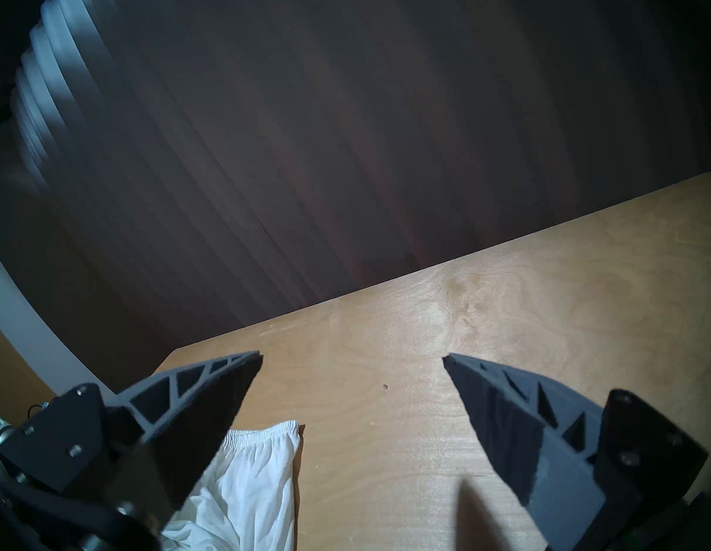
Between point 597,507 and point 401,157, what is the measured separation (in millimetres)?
894

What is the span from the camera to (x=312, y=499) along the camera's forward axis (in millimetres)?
210

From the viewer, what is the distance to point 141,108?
0.976 metres

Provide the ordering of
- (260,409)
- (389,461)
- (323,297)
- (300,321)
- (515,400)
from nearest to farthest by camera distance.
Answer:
(515,400)
(389,461)
(260,409)
(300,321)
(323,297)

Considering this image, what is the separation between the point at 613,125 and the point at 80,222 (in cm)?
267.4

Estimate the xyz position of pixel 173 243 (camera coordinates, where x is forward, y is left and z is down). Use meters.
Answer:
(1.365, 0.919, -0.163)

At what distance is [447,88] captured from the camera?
688 mm

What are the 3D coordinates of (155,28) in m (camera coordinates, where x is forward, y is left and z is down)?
(0.772, 0.707, -0.876)

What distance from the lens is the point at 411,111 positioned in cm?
75.0

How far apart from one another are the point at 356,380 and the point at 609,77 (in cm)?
87.0

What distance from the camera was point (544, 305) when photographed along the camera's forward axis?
239 mm

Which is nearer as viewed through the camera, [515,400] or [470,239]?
[515,400]

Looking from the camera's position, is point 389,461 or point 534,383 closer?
point 534,383

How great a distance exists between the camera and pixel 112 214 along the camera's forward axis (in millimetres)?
1401

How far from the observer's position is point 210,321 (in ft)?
5.480

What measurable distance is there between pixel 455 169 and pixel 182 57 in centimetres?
98.6

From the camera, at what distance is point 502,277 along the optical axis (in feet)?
0.978

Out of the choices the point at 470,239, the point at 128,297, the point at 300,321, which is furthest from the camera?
the point at 128,297

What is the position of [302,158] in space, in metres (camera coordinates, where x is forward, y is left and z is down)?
(0.929, 0.175, -0.387)

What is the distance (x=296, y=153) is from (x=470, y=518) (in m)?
0.988

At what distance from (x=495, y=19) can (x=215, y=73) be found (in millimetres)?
839

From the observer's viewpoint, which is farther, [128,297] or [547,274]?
[128,297]

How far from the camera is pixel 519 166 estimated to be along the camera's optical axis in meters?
0.744
